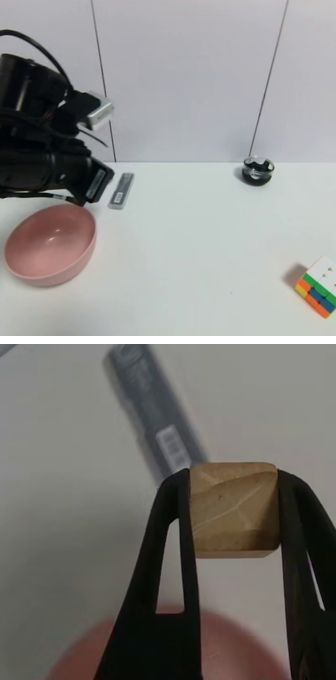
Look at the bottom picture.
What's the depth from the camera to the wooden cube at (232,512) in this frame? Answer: 10.4 centimeters
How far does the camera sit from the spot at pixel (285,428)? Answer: 29.3 centimeters
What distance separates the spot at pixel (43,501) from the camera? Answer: 34.1 centimeters
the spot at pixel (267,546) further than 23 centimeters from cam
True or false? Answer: false
